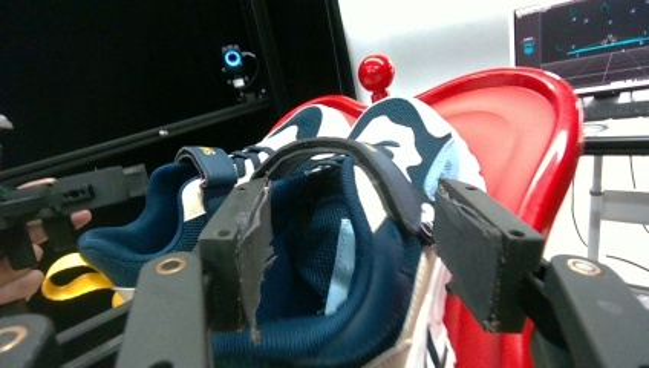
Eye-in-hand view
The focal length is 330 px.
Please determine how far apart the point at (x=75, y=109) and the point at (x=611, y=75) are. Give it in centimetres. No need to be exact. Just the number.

178

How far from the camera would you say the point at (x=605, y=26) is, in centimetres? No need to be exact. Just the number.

114

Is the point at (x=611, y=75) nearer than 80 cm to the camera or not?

nope

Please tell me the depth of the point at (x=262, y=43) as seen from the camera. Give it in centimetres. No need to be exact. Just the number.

134

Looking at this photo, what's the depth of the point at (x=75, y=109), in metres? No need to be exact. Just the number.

0.95

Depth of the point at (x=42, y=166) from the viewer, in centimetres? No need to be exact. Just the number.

88

